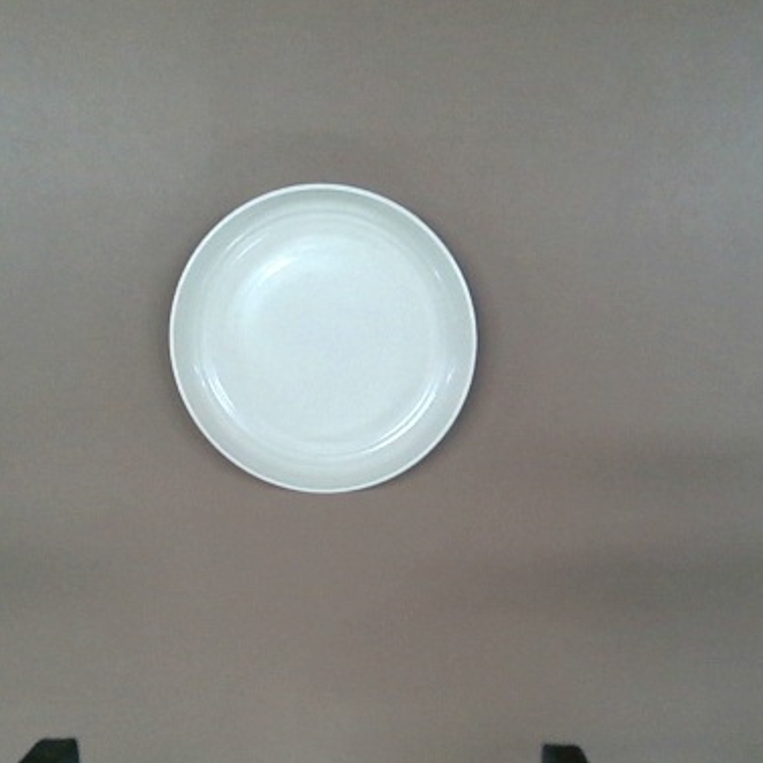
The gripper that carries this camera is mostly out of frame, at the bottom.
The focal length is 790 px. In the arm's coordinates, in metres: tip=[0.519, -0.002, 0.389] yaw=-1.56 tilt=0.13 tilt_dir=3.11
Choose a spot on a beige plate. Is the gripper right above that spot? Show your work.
Beige plate: at (320, 338)
Where the gripper would land: (350, 428)
Gap right in the picture: about -0.018 m
Gap up in the picture: about 0.061 m
Picture right, in the arm's axes = (cos(yaw), sin(yaw)) = (cos(-1.56), sin(-1.56)) = (0.011, -1.000)
Picture up, in the arm's axes = (-sin(yaw), cos(yaw)) = (1.000, 0.011)
Move = gap right * picture right + gap up * picture up = -0.018 * (0.011, -1.000) + 0.061 * (1.000, 0.011) = (0.061, 0.019) m
Target = tip + move = (0.519, -0.002) + (0.061, 0.019) = (0.580, 0.017) m
Length of the move = sqrt(0.061^2 + 0.019^2) = 0.064 m
Lined up (within 0.02 m)? 0.064 >= 0.02, so no
